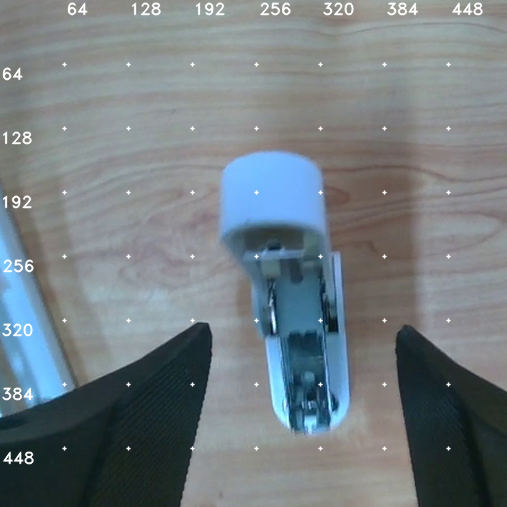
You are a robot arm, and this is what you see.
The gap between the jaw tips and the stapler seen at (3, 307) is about 0.10 metres.
